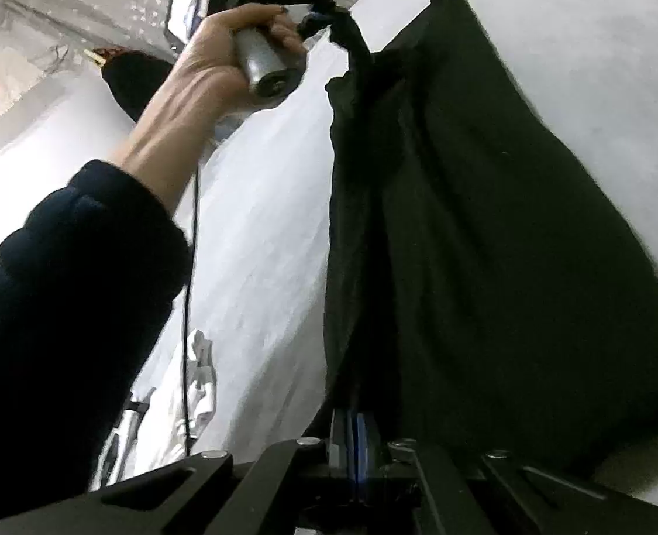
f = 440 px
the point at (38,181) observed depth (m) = 2.003
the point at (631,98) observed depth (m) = 0.142
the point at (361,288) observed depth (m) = 0.229
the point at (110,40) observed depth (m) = 2.449
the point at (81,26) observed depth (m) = 2.349
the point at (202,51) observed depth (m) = 0.327
